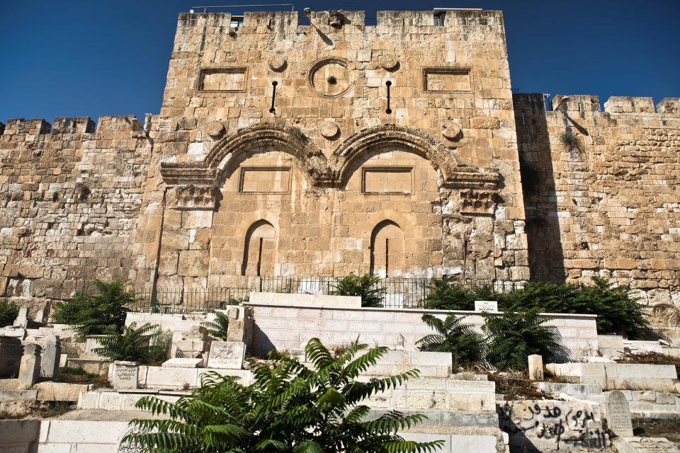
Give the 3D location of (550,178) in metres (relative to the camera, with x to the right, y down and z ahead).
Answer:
(6.15, -1.42, 15.48)

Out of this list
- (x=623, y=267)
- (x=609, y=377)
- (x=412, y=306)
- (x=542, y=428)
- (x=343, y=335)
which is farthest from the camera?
(x=623, y=267)

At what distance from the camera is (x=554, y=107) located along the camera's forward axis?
16.3 metres

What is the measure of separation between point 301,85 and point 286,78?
0.48 metres

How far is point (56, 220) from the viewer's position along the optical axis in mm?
16297

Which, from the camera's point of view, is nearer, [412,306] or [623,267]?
[412,306]

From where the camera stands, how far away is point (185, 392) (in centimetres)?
709

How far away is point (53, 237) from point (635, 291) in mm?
16939

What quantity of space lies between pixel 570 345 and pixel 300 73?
969 cm

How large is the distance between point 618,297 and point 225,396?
33.5ft

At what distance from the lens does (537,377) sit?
838cm

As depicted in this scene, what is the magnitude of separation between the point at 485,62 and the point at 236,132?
280 inches

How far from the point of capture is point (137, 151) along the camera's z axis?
16.5 meters

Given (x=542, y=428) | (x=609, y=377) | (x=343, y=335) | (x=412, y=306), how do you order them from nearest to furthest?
(x=542, y=428), (x=609, y=377), (x=343, y=335), (x=412, y=306)

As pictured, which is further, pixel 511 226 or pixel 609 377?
pixel 511 226

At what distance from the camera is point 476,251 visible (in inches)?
520

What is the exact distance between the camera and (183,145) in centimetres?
1432

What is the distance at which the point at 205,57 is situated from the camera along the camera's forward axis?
15.1m

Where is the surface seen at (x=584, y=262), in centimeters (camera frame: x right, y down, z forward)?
(684, 102, 1487)

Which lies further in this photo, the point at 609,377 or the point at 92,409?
the point at 609,377

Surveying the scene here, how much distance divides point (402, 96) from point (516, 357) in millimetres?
7977

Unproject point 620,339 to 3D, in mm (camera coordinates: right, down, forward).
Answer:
(5431, 2190, 10289)

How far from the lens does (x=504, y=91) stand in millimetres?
14461
